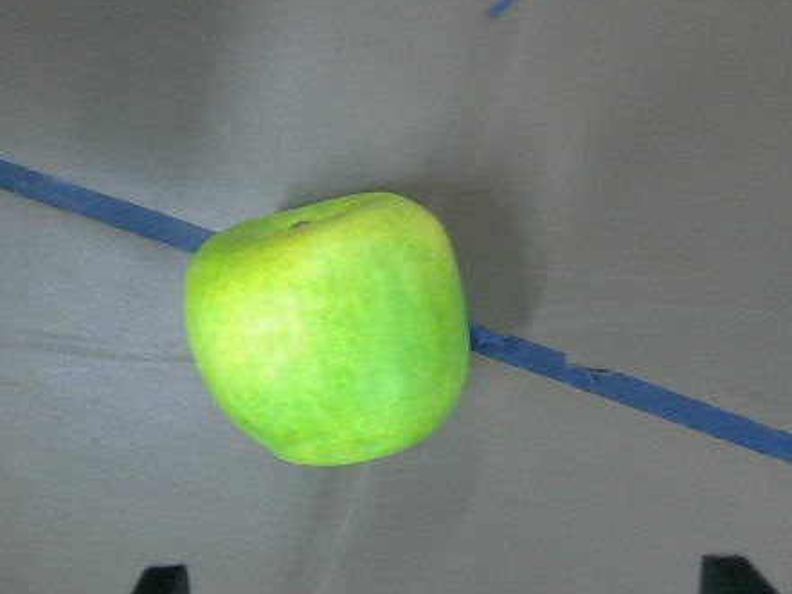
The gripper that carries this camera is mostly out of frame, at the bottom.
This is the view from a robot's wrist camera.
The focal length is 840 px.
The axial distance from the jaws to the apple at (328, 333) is 55 mm.
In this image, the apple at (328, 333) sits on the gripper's left.
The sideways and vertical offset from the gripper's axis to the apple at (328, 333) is 25 mm left and 39 mm up.
